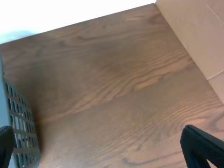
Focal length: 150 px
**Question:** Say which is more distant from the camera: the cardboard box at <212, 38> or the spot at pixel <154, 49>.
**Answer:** spot at pixel <154, 49>

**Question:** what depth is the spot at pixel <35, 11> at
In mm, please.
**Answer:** 496

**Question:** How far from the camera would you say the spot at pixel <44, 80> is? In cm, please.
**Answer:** 51.9

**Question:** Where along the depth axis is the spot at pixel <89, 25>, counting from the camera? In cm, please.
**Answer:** 62.7

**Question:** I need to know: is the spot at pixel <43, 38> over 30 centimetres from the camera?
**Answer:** Yes.

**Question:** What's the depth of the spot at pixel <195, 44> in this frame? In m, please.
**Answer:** 0.592

